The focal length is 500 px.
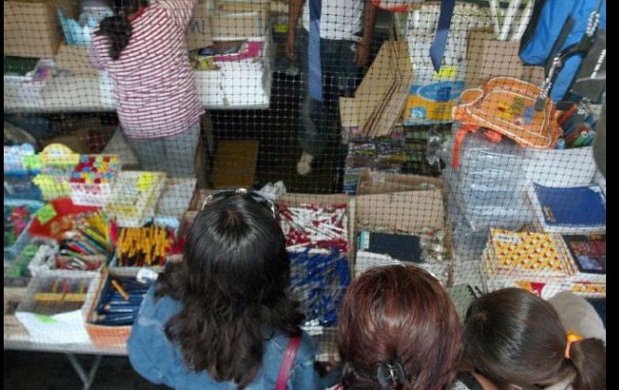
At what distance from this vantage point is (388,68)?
3.29 meters

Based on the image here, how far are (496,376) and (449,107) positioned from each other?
6.75ft

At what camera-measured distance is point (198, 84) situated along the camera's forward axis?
129 inches

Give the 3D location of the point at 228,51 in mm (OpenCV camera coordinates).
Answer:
(-554, -983, 3387)

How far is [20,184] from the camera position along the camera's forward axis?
9.16 feet

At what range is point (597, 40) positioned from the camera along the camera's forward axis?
2.78m

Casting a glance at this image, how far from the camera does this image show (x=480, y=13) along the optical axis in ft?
10.6

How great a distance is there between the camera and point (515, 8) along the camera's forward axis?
303 cm

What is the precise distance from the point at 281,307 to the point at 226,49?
7.96 ft

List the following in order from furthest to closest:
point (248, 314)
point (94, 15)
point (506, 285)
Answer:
point (94, 15)
point (506, 285)
point (248, 314)

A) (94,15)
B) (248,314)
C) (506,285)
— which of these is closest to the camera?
(248,314)

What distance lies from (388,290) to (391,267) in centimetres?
7

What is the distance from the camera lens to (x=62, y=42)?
3421 millimetres

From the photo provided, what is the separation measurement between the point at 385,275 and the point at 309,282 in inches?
57.1

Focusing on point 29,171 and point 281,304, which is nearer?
point 281,304

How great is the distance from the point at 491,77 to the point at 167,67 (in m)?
1.90

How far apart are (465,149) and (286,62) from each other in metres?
1.69

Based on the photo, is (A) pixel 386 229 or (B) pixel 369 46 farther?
(B) pixel 369 46

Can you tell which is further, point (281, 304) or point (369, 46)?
point (369, 46)

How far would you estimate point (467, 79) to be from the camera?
3107 millimetres

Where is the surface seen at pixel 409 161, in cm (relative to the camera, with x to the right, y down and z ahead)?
(65, -22, 324)

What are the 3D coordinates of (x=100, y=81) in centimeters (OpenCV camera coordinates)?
(-138, -75, 325)

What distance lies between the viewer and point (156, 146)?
3120 millimetres
